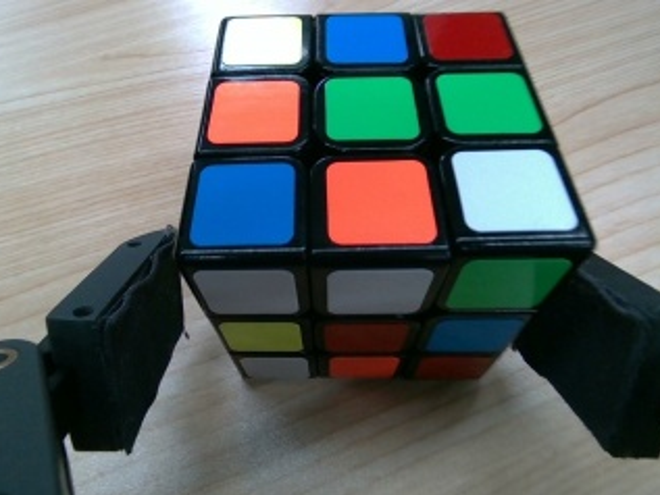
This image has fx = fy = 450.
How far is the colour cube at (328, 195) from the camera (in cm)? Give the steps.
True size ≈ 5.2 cm
Edges: (186, 195), (575, 195)
Size in pixels = 575 - 186 = 389 px
Distance from the camera = focal length · true size / size in pixels = 450 · 5.2 / 389 = 6.0 cm
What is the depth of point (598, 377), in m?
0.068
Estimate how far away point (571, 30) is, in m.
0.174
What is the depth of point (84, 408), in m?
0.064
